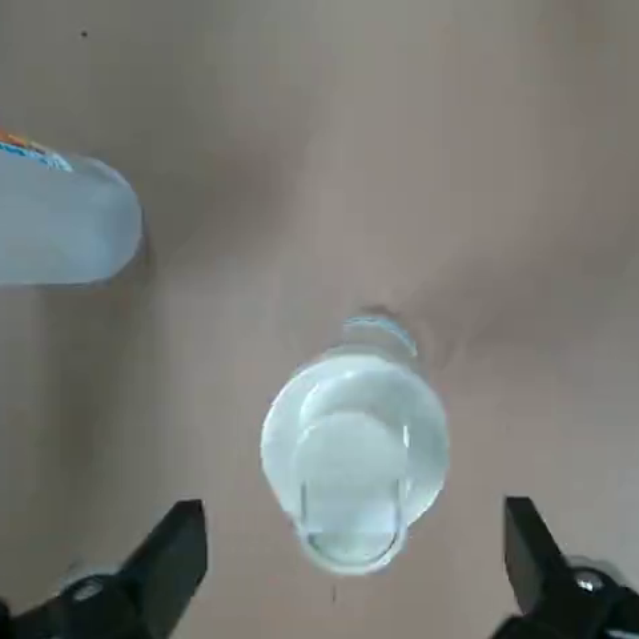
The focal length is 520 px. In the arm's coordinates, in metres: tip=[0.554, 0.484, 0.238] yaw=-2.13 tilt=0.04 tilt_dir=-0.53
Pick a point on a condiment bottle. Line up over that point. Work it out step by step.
Condiment bottle: pixel (353, 453)
Spot straight below the gripper: (361, 491)
Gap right in the image ~ -0.002 m
Gap up in the image ~ 0.013 m
Image right, in the arm's axes = (cos(yaw), sin(yaw)) = (cos(-2.13), sin(-2.13)) = (-0.531, -0.848)
Image up, in the arm's axes = (-sin(yaw), cos(yaw)) = (0.848, -0.531)
Move = gap right * image right + gap up * image up = -0.002 * (-0.531, -0.848) + 0.013 * (0.848, -0.531) = (0.012, -0.005) m
New position = tip + move = (0.554, 0.484) + (0.012, -0.005) = (0.566, 0.479) m
Distance to move = sqrt(0.012**2 + (-0.005)**2) = 0.013 m
Lined up already (within 0.02 m)? 0.013 < 0.02, so yes
